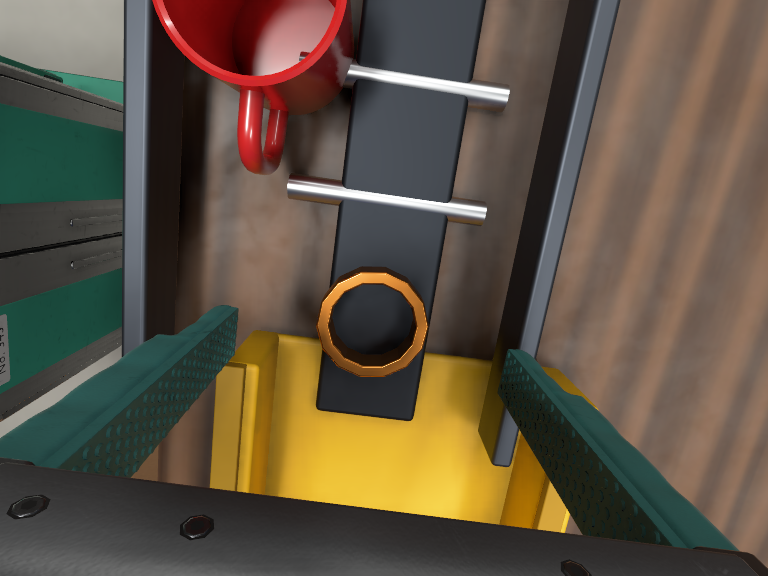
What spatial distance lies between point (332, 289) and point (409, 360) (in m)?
0.066

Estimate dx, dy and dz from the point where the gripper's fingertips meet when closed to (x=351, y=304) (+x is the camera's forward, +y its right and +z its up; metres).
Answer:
(0.074, -0.016, 0.020)

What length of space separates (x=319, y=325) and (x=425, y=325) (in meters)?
0.065

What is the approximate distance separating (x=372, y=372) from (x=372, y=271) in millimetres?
65

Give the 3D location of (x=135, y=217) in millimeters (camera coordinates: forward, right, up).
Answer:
(226, -131, 37)

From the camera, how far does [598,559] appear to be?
2.77 inches

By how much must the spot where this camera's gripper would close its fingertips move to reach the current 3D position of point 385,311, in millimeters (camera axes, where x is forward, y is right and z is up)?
(76, 7, 15)

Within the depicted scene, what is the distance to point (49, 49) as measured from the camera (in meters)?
1.020

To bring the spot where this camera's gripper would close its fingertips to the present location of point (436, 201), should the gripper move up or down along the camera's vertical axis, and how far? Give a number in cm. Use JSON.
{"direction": "up", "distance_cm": 8.4}

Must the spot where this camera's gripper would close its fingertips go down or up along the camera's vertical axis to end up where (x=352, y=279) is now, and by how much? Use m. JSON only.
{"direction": "up", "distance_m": 0.036}

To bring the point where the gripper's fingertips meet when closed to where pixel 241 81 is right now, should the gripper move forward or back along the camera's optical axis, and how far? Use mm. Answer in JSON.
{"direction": "back", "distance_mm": 27}

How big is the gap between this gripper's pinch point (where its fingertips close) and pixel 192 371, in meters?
0.083

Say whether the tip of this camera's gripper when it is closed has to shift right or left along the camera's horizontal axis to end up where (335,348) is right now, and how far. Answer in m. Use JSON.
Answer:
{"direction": "left", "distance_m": 0.024}

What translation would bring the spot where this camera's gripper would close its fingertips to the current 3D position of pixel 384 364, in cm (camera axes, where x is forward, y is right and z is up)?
(6.3, 0.6, -1.8)

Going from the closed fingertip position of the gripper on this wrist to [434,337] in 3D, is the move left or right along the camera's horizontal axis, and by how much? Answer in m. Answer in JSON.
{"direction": "right", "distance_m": 0.041}

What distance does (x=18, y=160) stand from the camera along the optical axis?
462 mm

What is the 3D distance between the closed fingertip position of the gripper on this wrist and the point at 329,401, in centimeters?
10.6

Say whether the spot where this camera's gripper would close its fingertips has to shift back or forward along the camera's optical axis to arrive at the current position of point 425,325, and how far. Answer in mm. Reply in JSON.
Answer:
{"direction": "forward", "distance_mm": 57}

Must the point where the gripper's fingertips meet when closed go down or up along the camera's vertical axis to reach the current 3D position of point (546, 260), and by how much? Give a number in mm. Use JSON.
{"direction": "up", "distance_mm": 46}

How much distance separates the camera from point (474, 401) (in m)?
0.305
